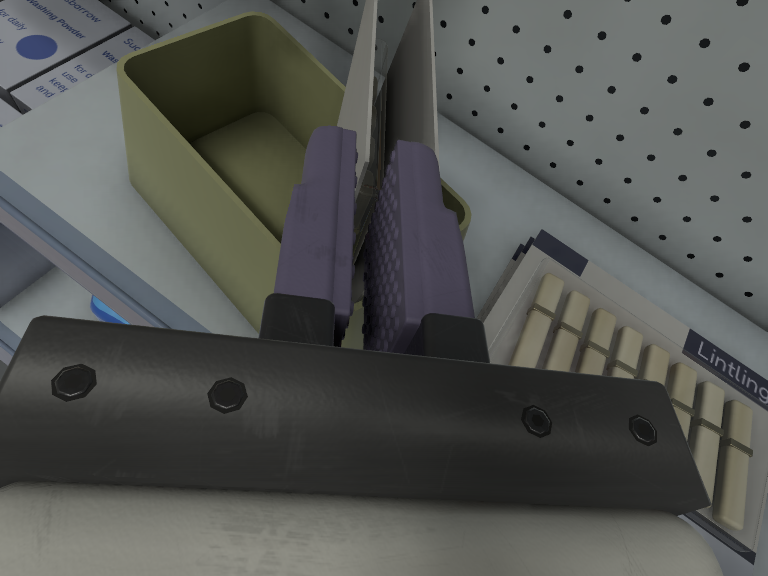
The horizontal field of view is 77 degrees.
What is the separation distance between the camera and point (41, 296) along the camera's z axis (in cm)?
51.9

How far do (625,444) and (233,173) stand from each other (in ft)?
1.046

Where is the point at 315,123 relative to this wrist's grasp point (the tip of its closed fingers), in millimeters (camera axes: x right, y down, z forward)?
(-40, -85, 194)

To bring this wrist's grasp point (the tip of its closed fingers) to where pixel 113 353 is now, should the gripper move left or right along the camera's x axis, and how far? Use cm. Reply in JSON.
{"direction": "left", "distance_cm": 2.8}

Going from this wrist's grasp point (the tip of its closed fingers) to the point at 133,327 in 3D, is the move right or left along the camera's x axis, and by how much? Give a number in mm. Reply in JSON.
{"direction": "left", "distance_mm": 27}

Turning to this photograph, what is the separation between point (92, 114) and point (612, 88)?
0.380 m

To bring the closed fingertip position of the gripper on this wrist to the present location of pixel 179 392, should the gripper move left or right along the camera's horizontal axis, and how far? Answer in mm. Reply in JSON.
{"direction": "left", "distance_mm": 19}

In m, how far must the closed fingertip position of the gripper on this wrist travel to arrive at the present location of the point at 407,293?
0.050

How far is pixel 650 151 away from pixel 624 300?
0.350 ft

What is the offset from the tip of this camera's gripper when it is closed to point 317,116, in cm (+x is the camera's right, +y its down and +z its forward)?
(-3.7, -8.6, 18.6)

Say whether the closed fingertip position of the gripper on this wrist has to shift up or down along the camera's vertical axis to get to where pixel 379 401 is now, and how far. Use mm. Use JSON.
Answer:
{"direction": "down", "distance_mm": 41}

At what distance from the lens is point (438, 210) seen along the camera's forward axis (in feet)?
0.335

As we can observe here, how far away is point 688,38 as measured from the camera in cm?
27.9

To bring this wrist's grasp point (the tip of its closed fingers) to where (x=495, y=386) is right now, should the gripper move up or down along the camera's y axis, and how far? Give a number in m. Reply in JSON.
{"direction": "down", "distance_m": 0.040}

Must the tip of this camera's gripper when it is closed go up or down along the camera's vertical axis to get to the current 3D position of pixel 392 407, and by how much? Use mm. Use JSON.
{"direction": "down", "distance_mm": 42}

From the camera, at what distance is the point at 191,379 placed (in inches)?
2.42

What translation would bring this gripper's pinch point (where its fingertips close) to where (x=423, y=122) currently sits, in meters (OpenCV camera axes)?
(0.020, -0.032, 0.040)

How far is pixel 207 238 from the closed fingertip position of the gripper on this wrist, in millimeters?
171

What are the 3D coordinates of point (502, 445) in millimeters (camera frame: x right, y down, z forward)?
(16, 22, 66)

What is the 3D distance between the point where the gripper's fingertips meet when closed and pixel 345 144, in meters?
0.021
